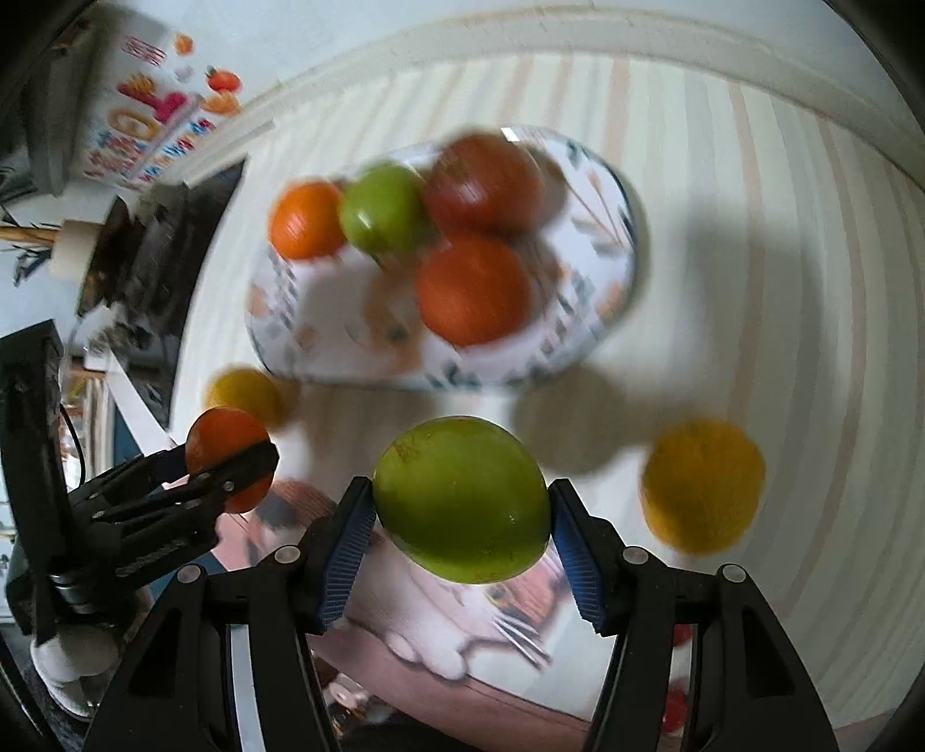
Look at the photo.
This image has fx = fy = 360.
- If the green fruit at pixel 461,494 were picked up and set down at the orange at pixel 303,220, which way would it have moved across the image: left or right?
= left
- In the photo, compared with the orange at pixel 303,220, is the green fruit at pixel 461,494 down or up?
= down
- If the gripper picked up the orange at pixel 303,220, would it bring it closer to the camera or farther from the camera to place it at the green fruit at pixel 461,494?
= closer
- Should the green fruit at pixel 461,494 go down or up in the frame in order to reach the plate at pixel 339,319?
= up
- Is the green fruit at pixel 461,494 narrower than a width of 0.92 in?
= Nope.
